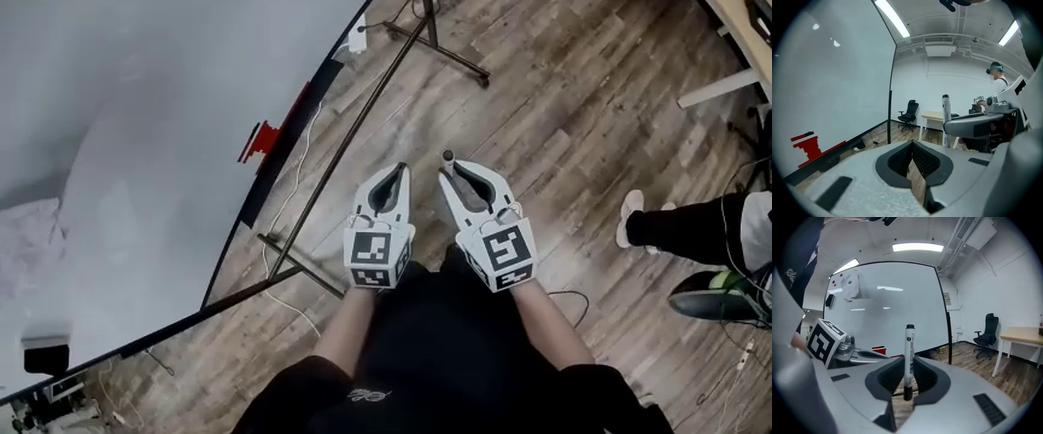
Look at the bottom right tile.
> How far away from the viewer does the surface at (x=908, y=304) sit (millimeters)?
approx. 503 millimeters
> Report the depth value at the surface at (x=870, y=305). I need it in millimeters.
approx. 435 millimeters
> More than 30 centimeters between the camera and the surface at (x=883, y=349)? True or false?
true
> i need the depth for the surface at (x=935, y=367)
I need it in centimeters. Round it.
approx. 7 centimeters
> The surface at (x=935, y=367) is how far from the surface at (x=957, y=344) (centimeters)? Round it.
approx. 314 centimeters
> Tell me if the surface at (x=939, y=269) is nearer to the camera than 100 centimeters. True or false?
false
